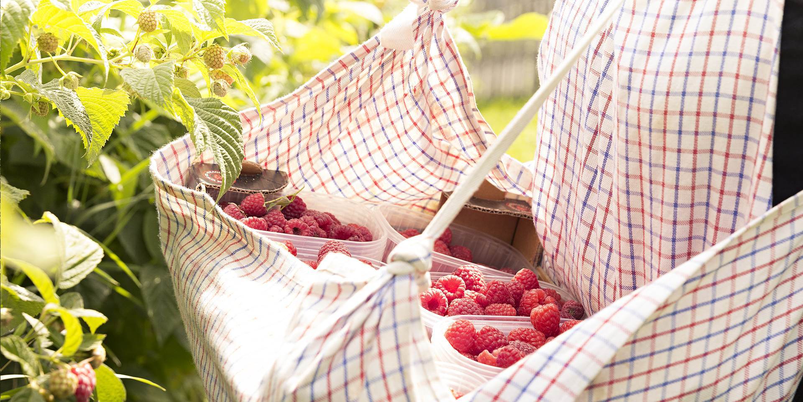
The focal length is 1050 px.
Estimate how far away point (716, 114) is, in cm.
61.9
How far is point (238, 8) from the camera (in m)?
0.961
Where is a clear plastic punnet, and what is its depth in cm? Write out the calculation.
Pixel: (460, 235)
Edge pixels: (380, 218), (531, 268)
Span in the image = sqrt((531 - 380)^2 + (268 - 218)^2) = 159 px
True span: about 13.3 cm
Distance from the camera = focal length * true span / span in the image = 1050 * 13.3 / 159 = 87.8 cm
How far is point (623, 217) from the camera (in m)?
0.675
